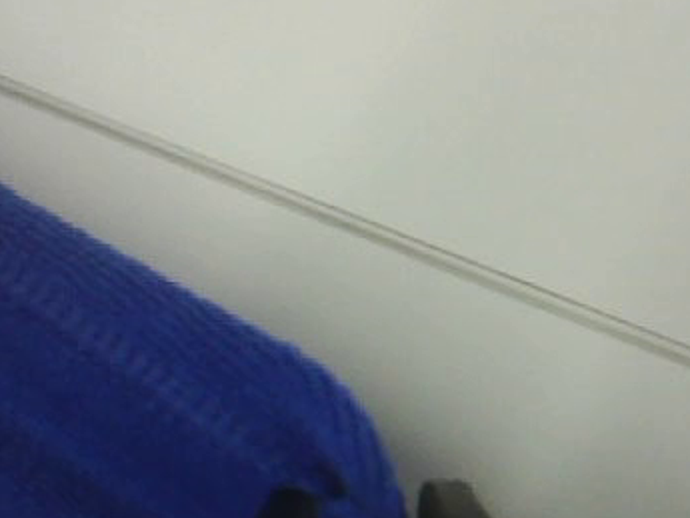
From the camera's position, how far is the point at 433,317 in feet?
0.51

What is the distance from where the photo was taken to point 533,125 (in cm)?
16.7

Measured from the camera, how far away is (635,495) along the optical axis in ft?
0.46

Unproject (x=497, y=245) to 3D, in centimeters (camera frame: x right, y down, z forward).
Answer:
(2.4, -0.2, 15.9)

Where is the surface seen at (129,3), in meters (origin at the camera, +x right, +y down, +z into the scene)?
(-0.039, -0.046, 0.185)

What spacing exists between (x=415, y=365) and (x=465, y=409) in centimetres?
1.0

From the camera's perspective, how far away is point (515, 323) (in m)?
0.15

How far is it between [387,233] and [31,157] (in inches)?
2.50

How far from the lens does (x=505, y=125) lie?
0.17m

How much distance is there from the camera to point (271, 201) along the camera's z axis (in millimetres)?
167

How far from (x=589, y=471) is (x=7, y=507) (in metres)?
0.09

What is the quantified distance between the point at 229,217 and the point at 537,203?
5.1 centimetres

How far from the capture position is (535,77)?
171 millimetres

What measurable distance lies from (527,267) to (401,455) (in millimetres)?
36

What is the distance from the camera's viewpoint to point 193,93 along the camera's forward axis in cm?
17.7

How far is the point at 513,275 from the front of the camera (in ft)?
0.51

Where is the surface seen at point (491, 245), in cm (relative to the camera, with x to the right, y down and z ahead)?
(2.3, -0.2, 15.9)

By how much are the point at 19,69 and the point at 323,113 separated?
56mm
